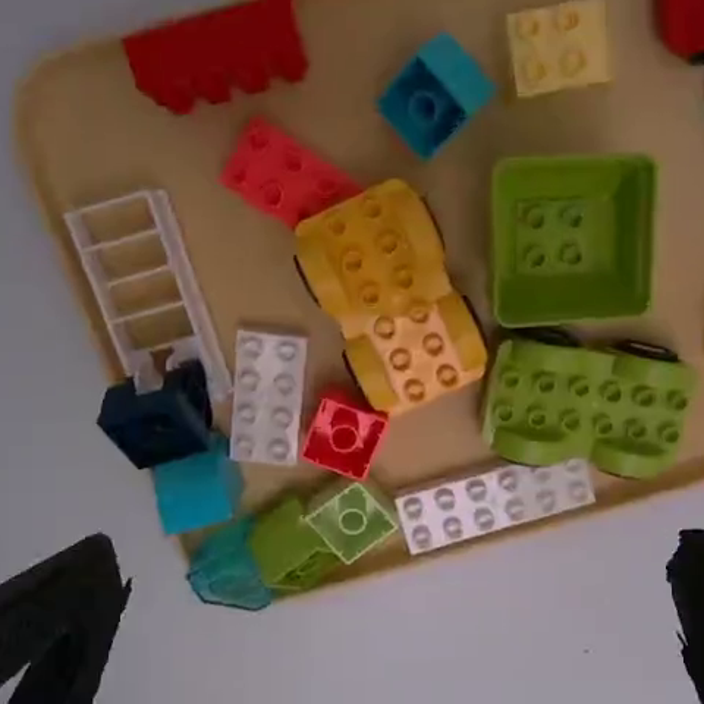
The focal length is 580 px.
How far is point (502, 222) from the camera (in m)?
0.24
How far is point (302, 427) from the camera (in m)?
0.28
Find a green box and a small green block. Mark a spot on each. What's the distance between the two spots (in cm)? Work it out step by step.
Green box: pixel (571, 216), depth ≈ 24.4 cm
Small green block: pixel (352, 517), depth ≈ 26.9 cm
Gap in the image plane ≈ 16.5 cm
Depth gap = 26.9 - 24.4 = 2.5 cm
Straight-line distance = sqrt(gap in the image plane^2 + depth gap^2) = sqrt(16.5^2 + 2.5^2) = 16.7 cm
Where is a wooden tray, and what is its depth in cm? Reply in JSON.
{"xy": [96, 143], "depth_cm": 24.5}
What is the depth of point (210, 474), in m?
0.26
